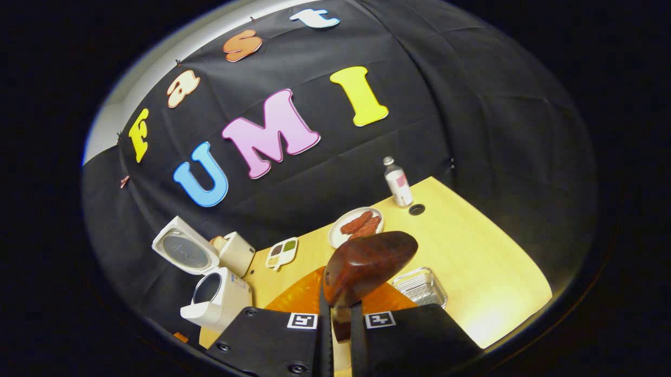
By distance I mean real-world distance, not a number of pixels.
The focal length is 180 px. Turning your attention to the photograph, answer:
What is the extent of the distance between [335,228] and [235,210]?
509 millimetres

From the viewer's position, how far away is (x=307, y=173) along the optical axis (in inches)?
29.08

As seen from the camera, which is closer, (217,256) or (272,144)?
(217,256)

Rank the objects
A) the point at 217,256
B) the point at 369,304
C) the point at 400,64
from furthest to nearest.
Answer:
the point at 400,64 > the point at 217,256 > the point at 369,304

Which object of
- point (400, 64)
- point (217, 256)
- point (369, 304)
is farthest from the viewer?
point (400, 64)

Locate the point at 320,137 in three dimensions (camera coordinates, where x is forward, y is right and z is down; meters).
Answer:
(0.692, -0.061, -0.241)

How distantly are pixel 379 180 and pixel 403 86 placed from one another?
0.54 meters

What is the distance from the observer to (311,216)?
0.81 meters

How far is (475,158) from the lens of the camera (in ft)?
2.05

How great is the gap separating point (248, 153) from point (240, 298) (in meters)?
0.64

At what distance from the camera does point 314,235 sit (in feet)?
2.27

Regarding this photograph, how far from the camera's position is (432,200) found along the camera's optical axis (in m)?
0.53

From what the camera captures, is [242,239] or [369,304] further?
[242,239]

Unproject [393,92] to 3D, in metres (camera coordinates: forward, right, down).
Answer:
(0.653, 0.264, -0.504)

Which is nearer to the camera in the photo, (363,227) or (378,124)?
(363,227)

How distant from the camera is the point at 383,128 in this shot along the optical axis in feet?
2.33

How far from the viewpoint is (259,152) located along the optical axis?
26.88 inches

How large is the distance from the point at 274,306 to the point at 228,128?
31.22 inches

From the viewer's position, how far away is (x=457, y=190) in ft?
2.79

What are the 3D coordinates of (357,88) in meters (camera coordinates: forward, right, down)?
(0.634, 0.094, -0.493)

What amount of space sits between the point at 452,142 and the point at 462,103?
0.26 metres

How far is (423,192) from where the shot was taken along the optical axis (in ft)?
1.94

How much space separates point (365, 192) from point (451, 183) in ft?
1.77
